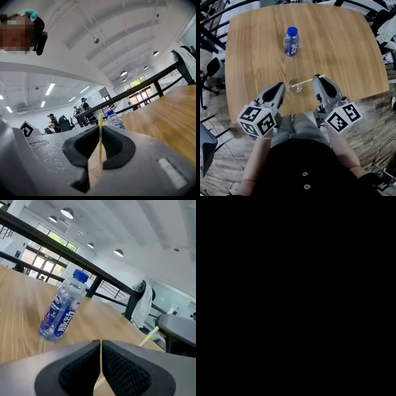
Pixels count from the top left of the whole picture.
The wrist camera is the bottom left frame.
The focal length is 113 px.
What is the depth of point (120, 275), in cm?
641.9
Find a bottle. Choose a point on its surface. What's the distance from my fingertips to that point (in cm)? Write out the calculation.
Where the fingertips would meet: at (107, 339), depth ≈ 11.0 cm
Bottle: at (59, 308), depth ≈ 26.6 cm
Ahead = object depth - fingertip depth = 26.6 - 11.0 = 15.6 cm
Right of the fingertips ≈ -10.5 cm
Down from the fingertips ≈ -0.2 cm
Total distance = √(ahead² + right² + down²) = √(15.6² + (-10.5)² + (-0.2)²) = 18.8 cm
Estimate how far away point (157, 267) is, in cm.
532.5
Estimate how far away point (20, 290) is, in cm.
43.3
